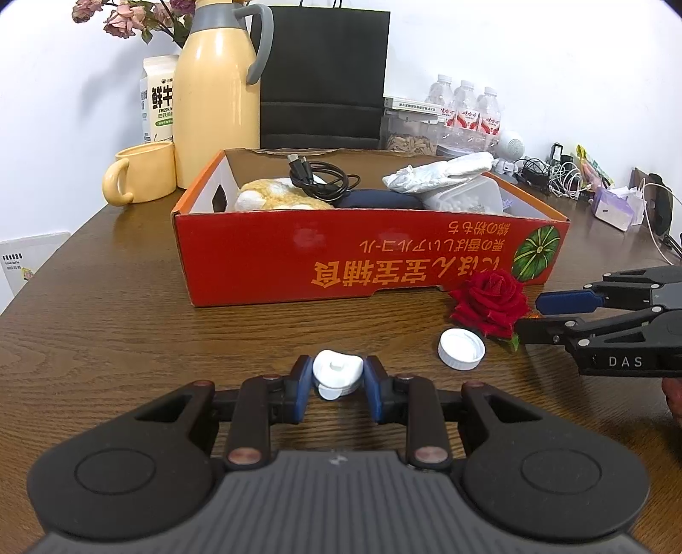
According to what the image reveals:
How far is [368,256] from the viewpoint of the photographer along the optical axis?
8.37 inches

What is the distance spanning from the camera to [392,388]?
106 mm

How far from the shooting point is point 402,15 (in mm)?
504

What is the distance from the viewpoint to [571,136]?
27.04 inches

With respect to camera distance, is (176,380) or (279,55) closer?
(176,380)

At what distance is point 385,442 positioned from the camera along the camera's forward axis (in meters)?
0.141

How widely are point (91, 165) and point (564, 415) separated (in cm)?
95.2

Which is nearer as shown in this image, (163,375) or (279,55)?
(163,375)

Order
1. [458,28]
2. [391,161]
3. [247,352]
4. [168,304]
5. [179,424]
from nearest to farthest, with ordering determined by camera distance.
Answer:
[179,424], [247,352], [168,304], [391,161], [458,28]

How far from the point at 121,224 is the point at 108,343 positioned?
0.756 ft

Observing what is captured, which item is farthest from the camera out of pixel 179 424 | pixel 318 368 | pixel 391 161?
pixel 391 161

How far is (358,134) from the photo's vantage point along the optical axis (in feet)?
1.816

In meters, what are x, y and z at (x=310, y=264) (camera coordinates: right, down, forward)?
(-0.019, -0.013, 0.208)

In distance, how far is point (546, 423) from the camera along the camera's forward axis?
0.205 feet

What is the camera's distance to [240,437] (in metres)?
0.065

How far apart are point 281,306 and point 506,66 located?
81.1 cm

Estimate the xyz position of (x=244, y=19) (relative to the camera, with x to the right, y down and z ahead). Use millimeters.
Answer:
(-139, -393, 334)

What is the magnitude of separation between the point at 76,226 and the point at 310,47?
2.475ft

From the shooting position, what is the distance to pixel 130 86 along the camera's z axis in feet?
1.641

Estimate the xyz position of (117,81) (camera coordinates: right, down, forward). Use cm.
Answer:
(-50.8, -46.7, 48.2)

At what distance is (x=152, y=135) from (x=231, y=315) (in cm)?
43.0

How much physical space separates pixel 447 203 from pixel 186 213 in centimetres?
19.7

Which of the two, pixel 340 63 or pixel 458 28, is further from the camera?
pixel 458 28
